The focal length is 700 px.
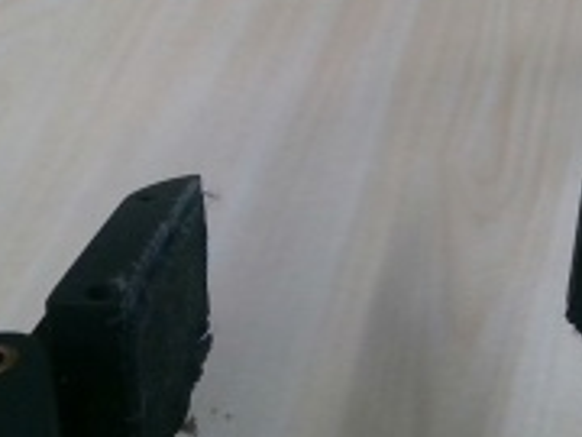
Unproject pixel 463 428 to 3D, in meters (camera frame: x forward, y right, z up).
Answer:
(0.168, 0.041, -0.050)

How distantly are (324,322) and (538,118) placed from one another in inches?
3.91

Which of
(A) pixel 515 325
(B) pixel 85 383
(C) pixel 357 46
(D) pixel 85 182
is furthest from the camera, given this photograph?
(C) pixel 357 46

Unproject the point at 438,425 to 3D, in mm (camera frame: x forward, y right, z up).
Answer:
(169, 35, -49)

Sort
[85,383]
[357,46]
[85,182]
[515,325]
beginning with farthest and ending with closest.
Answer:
[357,46]
[85,182]
[515,325]
[85,383]

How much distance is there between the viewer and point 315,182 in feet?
0.690

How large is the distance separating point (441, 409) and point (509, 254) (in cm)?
5.0

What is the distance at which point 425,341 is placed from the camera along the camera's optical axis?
0.181 metres

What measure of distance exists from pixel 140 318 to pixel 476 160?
159 millimetres

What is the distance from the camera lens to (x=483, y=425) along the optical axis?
168mm

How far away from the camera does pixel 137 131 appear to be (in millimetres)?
225

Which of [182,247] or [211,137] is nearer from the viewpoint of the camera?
[182,247]

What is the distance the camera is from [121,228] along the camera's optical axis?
87 millimetres

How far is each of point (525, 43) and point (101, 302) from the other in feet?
0.688

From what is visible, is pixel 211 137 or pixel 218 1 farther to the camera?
pixel 218 1

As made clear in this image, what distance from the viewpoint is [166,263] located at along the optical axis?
8.3 centimetres

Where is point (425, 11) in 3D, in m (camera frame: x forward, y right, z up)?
(0.252, 0.049, 0.076)

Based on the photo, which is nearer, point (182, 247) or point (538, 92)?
point (182, 247)

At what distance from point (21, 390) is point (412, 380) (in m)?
0.125

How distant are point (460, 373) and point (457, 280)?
0.027m

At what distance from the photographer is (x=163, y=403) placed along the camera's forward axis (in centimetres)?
8.3

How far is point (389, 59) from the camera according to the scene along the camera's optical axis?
0.239m

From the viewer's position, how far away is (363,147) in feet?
0.714
